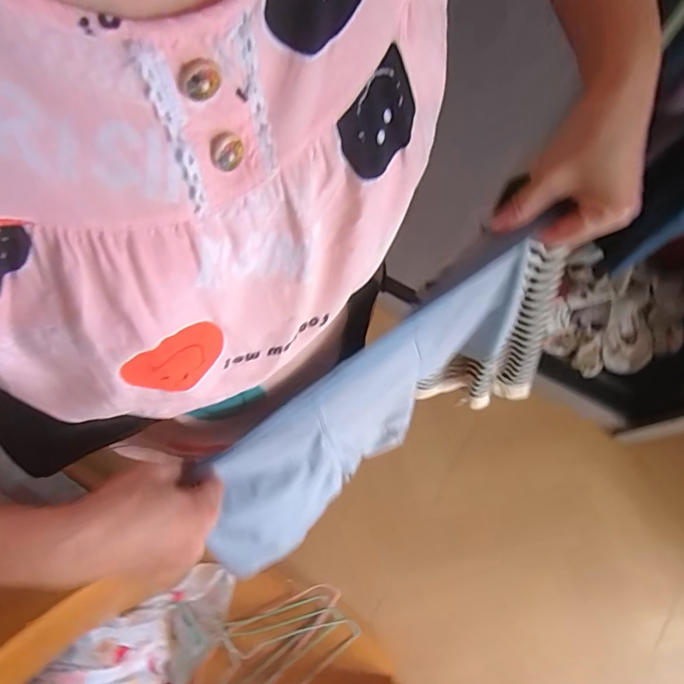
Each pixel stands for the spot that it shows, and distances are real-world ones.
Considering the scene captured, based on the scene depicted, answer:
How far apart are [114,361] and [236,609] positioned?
766mm

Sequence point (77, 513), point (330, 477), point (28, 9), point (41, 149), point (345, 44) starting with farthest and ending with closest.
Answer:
point (330, 477) → point (77, 513) → point (345, 44) → point (41, 149) → point (28, 9)

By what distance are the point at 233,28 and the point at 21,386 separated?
0.684 ft

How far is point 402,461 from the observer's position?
1.143 metres

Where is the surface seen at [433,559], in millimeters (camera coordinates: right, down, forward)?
(237, 577, 1252)

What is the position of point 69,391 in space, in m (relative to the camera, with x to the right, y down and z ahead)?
(-0.156, 0.029, 0.268)

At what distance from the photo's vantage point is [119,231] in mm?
201

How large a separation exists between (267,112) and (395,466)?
3.338 feet

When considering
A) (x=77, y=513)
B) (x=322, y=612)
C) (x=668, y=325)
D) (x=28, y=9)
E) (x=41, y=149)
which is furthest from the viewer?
(x=668, y=325)

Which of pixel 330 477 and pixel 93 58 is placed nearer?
pixel 93 58

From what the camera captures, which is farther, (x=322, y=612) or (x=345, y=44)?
(x=322, y=612)

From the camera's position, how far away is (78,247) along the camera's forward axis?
7.76 inches

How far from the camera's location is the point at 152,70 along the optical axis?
17.5 cm

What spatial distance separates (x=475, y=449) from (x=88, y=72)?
1294mm

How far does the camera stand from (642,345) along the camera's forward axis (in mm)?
1097

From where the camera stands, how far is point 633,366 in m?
1.117

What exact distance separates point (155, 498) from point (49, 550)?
0.204 ft

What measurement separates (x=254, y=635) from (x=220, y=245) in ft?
2.584

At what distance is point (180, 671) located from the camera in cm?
75.4

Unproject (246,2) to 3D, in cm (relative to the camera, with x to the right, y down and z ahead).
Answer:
(-3.3, -11.1, 17.7)

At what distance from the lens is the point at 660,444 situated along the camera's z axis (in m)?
1.193

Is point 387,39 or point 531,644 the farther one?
point 531,644

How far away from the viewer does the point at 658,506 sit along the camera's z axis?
115.3 centimetres
